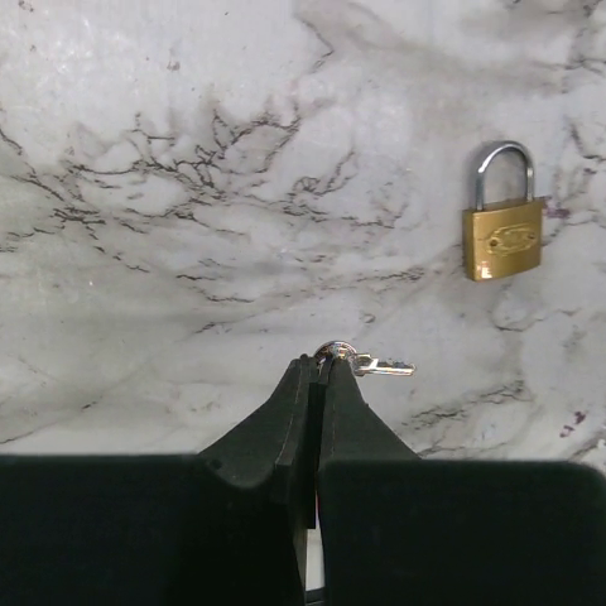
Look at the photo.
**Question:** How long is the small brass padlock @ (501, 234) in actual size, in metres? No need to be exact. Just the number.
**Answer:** 0.06

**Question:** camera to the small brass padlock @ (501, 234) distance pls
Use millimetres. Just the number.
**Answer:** 213

